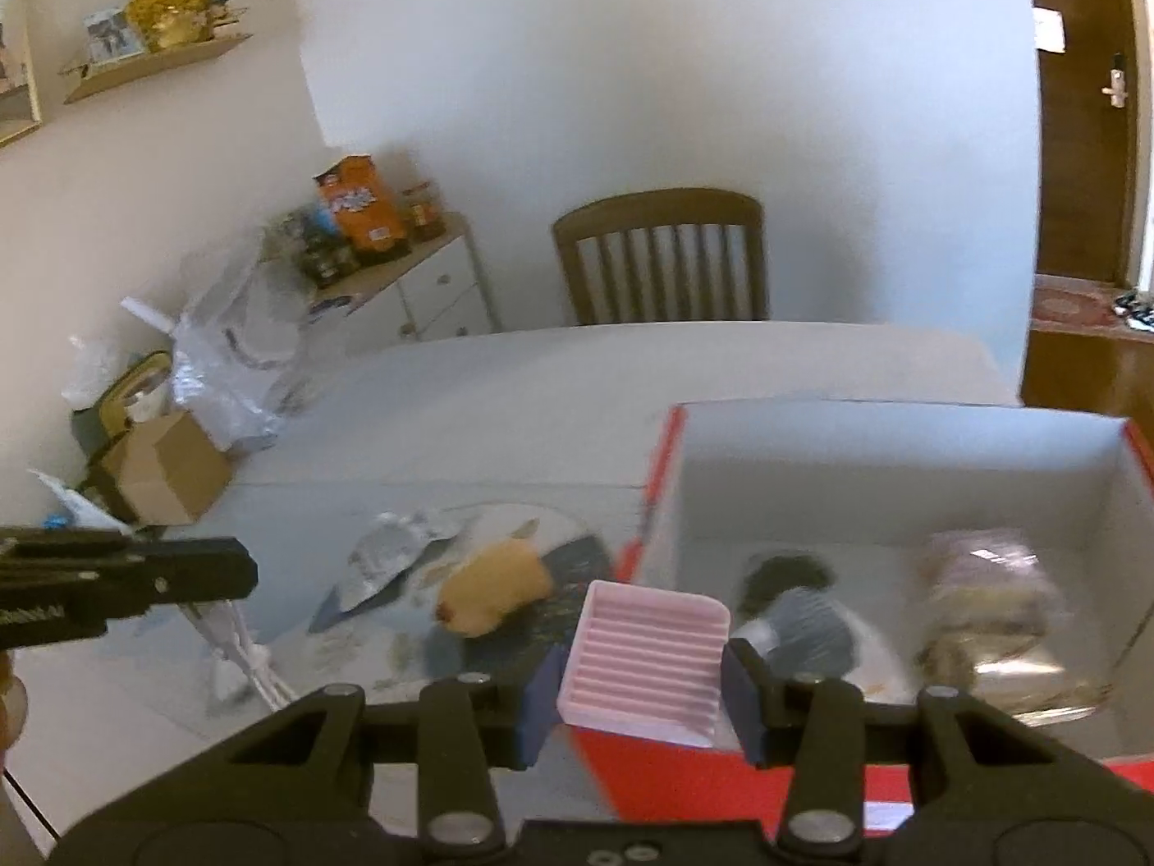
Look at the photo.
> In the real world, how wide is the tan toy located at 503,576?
1.7 inches.
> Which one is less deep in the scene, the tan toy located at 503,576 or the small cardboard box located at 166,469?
The tan toy.
